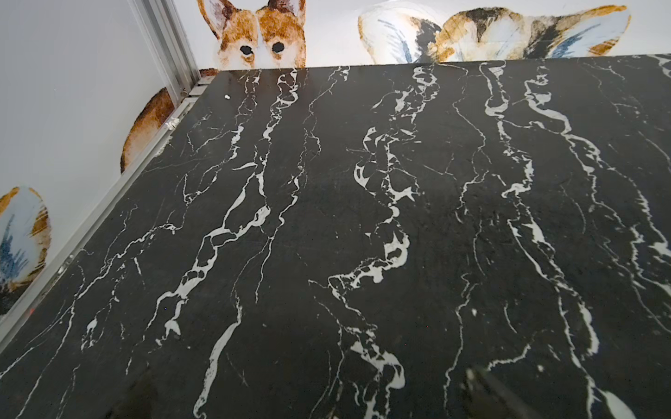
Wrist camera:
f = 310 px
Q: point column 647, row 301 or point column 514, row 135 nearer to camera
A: point column 647, row 301
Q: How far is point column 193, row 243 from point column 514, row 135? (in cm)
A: 27.8
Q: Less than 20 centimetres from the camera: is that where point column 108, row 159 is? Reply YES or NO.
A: NO
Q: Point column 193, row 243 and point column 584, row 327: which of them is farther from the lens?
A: point column 193, row 243
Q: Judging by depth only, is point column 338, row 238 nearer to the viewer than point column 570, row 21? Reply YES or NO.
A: YES
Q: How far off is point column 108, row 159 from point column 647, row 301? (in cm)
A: 46.0
